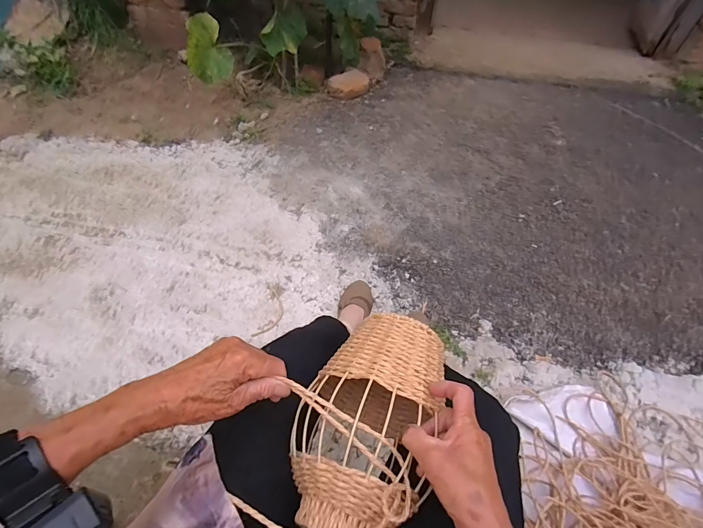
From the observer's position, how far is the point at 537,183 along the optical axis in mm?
1394

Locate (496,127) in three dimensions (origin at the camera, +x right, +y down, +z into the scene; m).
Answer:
(0.660, -0.618, 1.599)

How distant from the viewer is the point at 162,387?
11.77 inches

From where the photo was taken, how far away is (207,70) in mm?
1419

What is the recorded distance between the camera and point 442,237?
46.12 inches

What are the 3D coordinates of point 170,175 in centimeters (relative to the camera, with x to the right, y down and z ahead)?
(-67.4, -33.0, 131.6)

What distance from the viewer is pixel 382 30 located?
2012mm

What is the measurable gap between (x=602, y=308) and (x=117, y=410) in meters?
1.219

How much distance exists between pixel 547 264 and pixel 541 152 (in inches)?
25.15

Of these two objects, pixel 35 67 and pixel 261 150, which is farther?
pixel 35 67

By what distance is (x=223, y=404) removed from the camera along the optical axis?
316 millimetres

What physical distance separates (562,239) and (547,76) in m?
1.245

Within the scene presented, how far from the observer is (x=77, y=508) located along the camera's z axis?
243mm

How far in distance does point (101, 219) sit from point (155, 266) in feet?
1.042

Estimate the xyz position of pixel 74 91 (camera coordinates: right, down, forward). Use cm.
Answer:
(-127.8, -79.6, 162.6)

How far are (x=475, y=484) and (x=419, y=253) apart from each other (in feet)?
2.870

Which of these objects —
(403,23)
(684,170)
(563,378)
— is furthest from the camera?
(403,23)

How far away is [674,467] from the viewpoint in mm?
782

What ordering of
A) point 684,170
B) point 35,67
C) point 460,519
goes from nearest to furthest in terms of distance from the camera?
point 460,519 → point 684,170 → point 35,67

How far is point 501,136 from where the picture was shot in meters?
1.564

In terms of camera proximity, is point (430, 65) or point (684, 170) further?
point (430, 65)

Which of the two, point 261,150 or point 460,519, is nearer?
point 460,519

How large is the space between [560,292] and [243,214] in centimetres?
104.3
